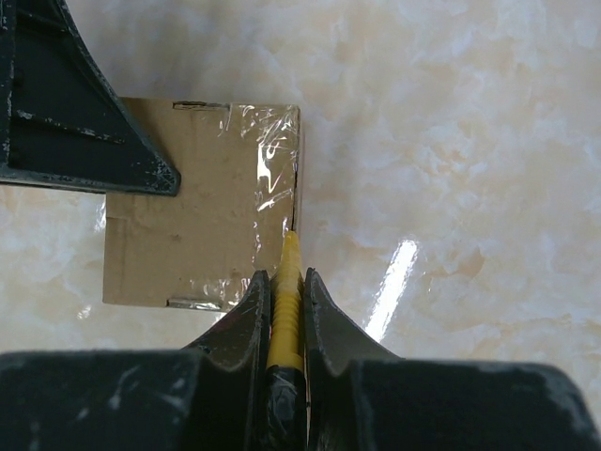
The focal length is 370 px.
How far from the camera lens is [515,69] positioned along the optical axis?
0.241m

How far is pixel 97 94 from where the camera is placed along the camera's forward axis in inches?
6.36

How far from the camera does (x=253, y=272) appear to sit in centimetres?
19.6

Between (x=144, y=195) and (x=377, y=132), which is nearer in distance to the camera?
(x=144, y=195)

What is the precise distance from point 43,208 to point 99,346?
0.106m

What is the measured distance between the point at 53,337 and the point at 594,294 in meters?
0.388

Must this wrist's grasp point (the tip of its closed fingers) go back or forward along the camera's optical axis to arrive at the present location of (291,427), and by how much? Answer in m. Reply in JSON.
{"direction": "back", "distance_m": 0.068}

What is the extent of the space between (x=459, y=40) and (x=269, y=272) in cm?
19.6

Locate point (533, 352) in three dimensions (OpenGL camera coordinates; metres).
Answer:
(0.167, -0.089, -0.260)

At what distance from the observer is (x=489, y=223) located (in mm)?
252

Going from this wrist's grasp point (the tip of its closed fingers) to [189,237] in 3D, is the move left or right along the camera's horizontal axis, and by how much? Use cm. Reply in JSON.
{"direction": "left", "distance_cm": 5.5}

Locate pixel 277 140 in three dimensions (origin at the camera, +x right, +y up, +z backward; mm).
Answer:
(-12, 45, -190)

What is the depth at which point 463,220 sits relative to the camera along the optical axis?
0.252m

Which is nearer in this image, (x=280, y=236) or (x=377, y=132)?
(x=280, y=236)

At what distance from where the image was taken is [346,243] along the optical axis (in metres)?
0.254

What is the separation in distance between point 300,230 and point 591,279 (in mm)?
207

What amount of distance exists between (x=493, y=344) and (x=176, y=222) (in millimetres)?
230

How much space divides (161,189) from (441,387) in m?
0.180

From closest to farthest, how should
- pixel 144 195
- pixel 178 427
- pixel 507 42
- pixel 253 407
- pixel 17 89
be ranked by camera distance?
1. pixel 178 427
2. pixel 253 407
3. pixel 17 89
4. pixel 144 195
5. pixel 507 42

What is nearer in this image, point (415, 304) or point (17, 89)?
point (17, 89)

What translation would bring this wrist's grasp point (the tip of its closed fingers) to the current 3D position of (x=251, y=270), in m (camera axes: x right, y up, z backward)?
(-0.022, -0.002, -0.047)

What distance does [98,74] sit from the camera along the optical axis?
0.515ft

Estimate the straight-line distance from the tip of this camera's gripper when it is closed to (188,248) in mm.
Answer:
74

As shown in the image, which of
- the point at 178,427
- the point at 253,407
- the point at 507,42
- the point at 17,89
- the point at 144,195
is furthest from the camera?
the point at 507,42

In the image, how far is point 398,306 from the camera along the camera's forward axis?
258 mm

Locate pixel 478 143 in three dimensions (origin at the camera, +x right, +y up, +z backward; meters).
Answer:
(0.120, 0.057, -0.246)

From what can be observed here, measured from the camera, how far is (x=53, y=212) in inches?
10.07
